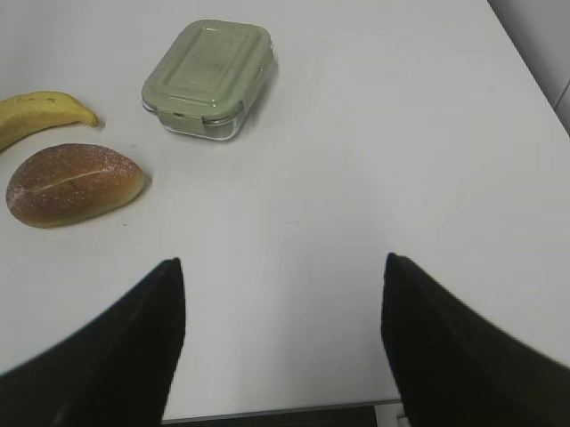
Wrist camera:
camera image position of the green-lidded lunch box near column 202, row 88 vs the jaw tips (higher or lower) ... higher
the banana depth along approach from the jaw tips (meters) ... 0.35
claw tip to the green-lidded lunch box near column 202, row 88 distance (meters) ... 0.33
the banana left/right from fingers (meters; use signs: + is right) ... -0.25
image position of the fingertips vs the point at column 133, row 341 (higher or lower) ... higher
